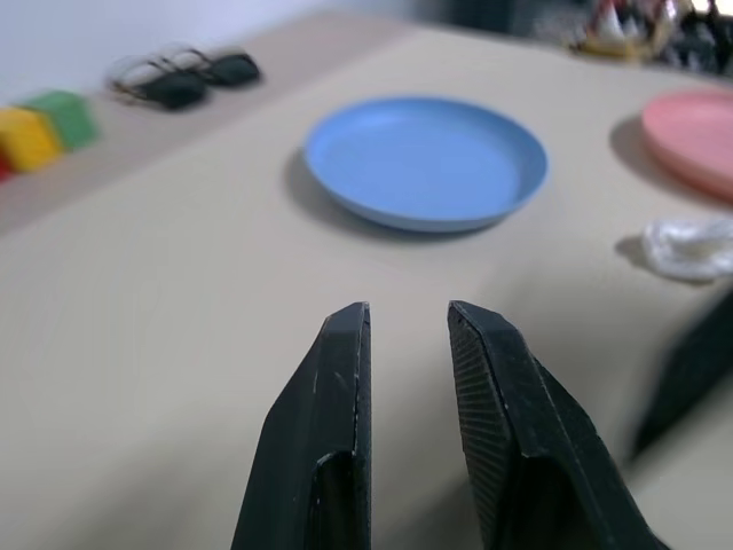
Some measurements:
The z-distance from the camera to the spot at pixel <345, 135> is 40.3 cm.
Between the spot at pixel <670, 147> and the spot at pixel <494, 434>, the more distant from the lens is the spot at pixel <670, 147>.
The 3D distance between the spot at pixel <670, 147> and the spot at pixel <635, 292> comes to 16.3 cm.
The spot at pixel <294, 147> sits 40.9 cm from the camera.
The distance between the lens and the spot at pixel <635, 292> is 27.7 cm.
A straight line from the spot at pixel <345, 135> to the spot at pixel <494, 434> would be 37.1 cm long.
